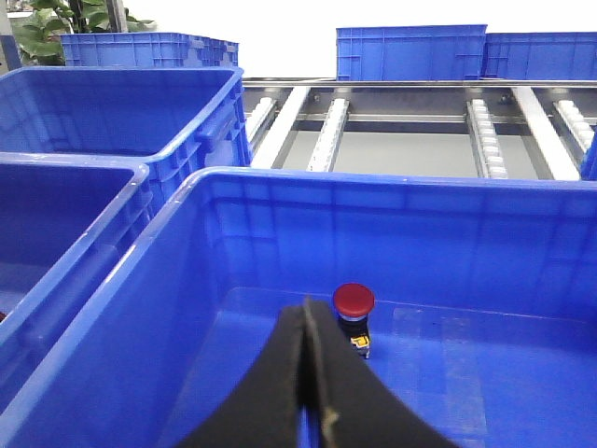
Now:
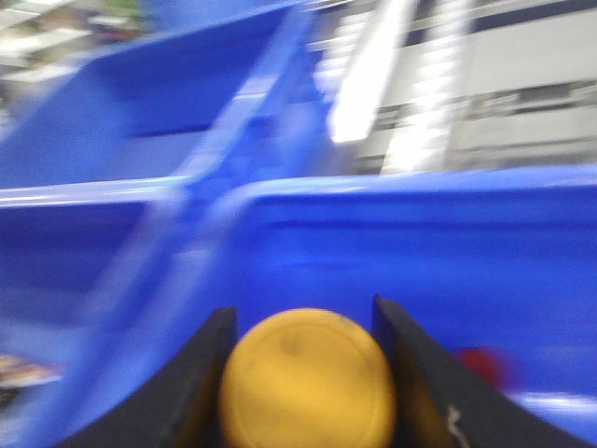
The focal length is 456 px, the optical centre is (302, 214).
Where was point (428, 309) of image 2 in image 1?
[318, 278]
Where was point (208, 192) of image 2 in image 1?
[166, 176]
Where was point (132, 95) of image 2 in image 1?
[66, 113]
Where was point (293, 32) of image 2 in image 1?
[233, 87]
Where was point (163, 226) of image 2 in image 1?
[138, 186]
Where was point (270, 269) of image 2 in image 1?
[210, 234]
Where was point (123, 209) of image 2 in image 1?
[87, 181]
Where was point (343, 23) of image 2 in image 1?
[256, 100]
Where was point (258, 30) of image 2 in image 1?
[201, 82]
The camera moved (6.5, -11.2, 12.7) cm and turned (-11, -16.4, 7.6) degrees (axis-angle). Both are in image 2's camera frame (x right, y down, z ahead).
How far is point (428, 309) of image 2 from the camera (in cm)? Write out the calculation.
In image 1: (318, 278)
Lens distortion: small
Without the rotation = (318, 278) rotated by (11, 16.4, -7.6) degrees = (456, 179)
Disparity in y = 179 - 309 = -130 px
Pixels from centre = 179 - 214 = -35 px
Depth = (focal length * move down - pixels from centre * move ahead) / disparity = (456 * (-11.2) - (-35) * 12.7) / (-130) = (-5107.2 - (-444.5)) / (-130) = -4662.7 / (-130) = 35.9 cm
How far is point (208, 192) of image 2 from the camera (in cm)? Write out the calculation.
In image 1: (166, 176)
Lens distortion: small
Without the rotation = (166, 176) rotated by (11, 16.4, -7.6) degrees = (289, 98)
Disparity in y = 98 - 192 = -94 px
Pixels from centre = 98 - 214 = -116 px
Depth = (focal length * move down - pixels from centre * move ahead) / disparity = (456 * (-11.2) - (-116) * 12.7) / (-94) = (-5107.2 - (-1473.2)) / (-94) = -3634 / (-94) = 38.7 cm
